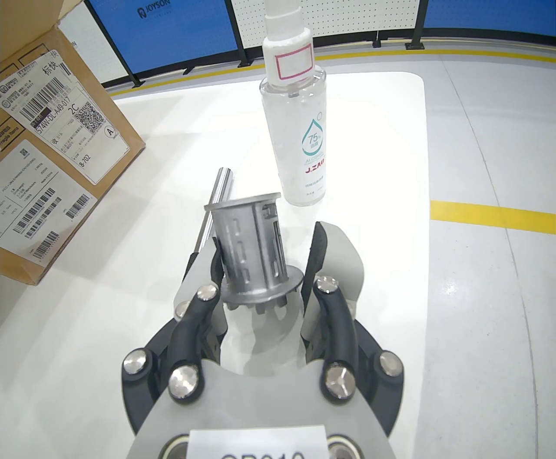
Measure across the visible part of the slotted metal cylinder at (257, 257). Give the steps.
Physical size ≈ 5.0 cm
Edges: (248, 197), (265, 301)
Apparent size = √((265 - 248)² + (301 - 197)²) = 105 px
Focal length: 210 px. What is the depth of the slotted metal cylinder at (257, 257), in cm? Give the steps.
Depth = focal length · physical size / apparent size = 210 · 5.0 / 105 = 10.0 cm
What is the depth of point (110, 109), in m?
0.250
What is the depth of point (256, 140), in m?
0.255
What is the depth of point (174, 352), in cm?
6.5
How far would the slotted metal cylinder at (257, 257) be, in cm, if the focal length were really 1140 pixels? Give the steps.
Depth = focal length · physical size / apparent size = 1140 · 5.0 / 105 = 54.3 cm
